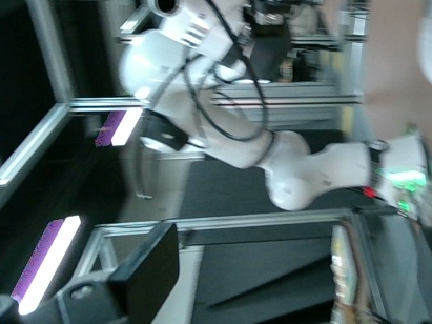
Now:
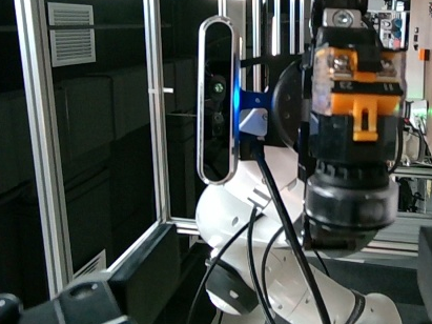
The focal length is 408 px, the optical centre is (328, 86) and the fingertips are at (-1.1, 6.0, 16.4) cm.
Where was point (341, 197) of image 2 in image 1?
out of view
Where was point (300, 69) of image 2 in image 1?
out of view
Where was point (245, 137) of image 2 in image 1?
out of view
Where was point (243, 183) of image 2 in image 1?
[179, 23]
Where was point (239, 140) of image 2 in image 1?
out of view
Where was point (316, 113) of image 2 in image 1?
out of view
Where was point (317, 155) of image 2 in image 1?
out of view
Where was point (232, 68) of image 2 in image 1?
out of view
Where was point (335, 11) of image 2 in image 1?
out of view
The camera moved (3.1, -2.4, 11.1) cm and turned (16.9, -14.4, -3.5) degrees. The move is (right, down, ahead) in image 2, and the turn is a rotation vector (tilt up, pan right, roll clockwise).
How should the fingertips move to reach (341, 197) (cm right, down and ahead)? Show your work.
Match in image 1: out of view, so can't triangulate
Estimated depth: about 14.4 cm
Right of the camera = (x - centre x) * depth / focal length = (341 - 328) * 14.4 / 408 = 0.5 cm
Down from the camera = (y - centre y) * depth / focal length = (197 - 86) * 14.4 / 408 = 3.9 cm
From the fingertips = (right, down, depth) - fingertips = (0.5, 3.9, 14.4) - (-1.1, 6.0, 16.4) = (1.6, -2.1, -2.0) cm
If I closed now, would that point be between the fingertips? no
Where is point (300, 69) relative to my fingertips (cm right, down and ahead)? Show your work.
Match in image 1: out of view, so can't triangulate
Estimated depth: about 27.0 cm
Right of the camera = (x - centre x) * depth / focal length = (300 - 328) * 27.0 / 408 = -1.9 cm
Down from the camera = (y - centre y) * depth / focal length = (69 - 86) * 27.0 / 408 = -1.1 cm
From the fingertips = (right, down, depth) - fingertips = (-1.9, -1.1, 27.0) - (-1.1, 6.0, 16.4) = (-0.8, -7.1, 10.6) cm
If I closed now, would that point be between the fingertips? no
